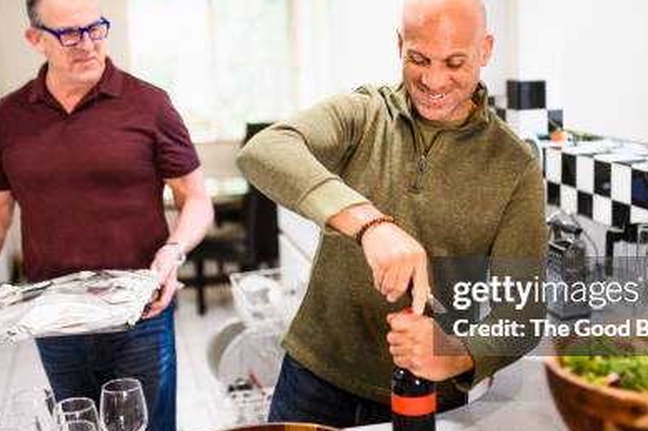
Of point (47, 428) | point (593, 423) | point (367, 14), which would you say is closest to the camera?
point (593, 423)

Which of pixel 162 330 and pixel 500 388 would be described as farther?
pixel 162 330

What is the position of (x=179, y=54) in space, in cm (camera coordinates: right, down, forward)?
(-114, -127, 702)

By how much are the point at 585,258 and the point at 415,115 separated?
95 cm

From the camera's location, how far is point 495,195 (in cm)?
170

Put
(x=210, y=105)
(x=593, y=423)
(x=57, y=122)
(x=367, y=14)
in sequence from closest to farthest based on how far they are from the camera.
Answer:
(x=593, y=423) → (x=57, y=122) → (x=367, y=14) → (x=210, y=105)

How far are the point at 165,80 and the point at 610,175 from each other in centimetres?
496

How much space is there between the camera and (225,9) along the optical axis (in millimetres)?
7001

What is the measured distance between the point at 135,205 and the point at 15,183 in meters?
0.31

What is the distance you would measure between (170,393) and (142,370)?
0.47 feet

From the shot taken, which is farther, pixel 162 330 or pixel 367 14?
pixel 367 14

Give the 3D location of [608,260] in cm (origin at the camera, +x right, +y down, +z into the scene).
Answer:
(77, 12, 240)

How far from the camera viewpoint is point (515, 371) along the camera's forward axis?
75.1 inches

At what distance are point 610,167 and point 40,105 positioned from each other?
1.61 meters

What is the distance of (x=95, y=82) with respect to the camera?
2291mm

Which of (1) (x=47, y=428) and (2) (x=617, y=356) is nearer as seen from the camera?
(2) (x=617, y=356)

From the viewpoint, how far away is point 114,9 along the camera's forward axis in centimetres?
668

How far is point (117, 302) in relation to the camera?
1.96 meters

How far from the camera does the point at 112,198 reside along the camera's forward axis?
2280mm

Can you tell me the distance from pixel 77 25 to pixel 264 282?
179 cm

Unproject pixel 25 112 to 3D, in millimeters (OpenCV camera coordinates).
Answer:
(-760, -264, 2287)

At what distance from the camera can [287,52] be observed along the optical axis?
7.14 metres

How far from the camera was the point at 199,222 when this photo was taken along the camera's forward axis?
239 centimetres
